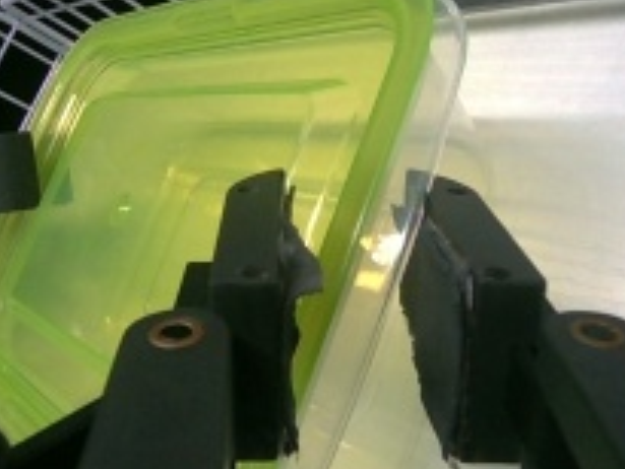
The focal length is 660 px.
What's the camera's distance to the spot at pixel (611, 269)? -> 12 cm
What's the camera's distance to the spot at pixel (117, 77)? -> 19 cm
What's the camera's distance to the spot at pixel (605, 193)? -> 13 cm
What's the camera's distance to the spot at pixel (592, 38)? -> 14 cm
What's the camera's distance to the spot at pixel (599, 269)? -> 12 cm
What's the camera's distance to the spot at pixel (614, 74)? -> 13 cm
